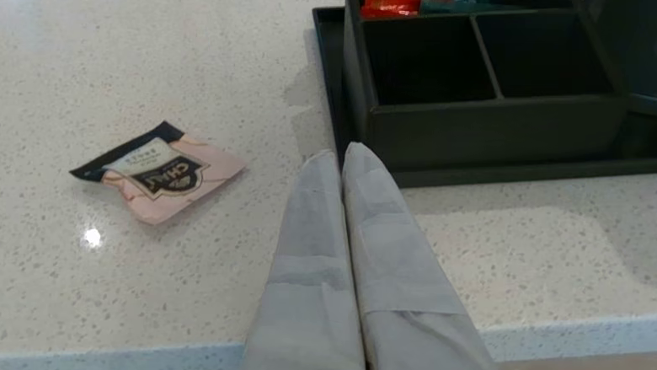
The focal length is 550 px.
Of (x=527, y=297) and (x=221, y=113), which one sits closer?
(x=527, y=297)

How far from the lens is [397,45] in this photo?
1.232 ft

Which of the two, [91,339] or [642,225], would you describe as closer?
[91,339]

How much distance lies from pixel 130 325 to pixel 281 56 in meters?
0.28

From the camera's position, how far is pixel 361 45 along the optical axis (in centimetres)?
34.8

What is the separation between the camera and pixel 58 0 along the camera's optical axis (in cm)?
56.8

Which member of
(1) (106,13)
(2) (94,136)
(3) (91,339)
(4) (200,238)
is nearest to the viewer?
(3) (91,339)

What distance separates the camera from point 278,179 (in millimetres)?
382

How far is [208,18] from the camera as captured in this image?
1.776 ft

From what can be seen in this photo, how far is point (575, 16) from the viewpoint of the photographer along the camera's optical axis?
1.236 feet

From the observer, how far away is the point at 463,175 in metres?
0.37

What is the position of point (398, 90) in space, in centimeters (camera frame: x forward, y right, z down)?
(39.9, 4.9, -6.8)

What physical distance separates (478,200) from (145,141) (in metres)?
0.24

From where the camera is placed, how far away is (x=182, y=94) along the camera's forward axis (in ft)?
1.48

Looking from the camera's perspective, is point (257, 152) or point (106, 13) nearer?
point (257, 152)

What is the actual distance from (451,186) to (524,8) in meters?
0.14

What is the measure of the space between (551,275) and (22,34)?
1.672ft

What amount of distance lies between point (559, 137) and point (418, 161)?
9.0 centimetres

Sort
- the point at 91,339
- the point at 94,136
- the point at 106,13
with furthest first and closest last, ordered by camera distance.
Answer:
1. the point at 106,13
2. the point at 94,136
3. the point at 91,339

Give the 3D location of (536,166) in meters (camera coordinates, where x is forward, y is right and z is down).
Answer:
(0.373, 0.136, -0.012)

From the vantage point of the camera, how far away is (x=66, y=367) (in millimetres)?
288

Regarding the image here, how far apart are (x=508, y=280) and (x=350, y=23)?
19.0 cm

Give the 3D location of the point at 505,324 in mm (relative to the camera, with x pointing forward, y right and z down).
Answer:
(305, 96, 77)
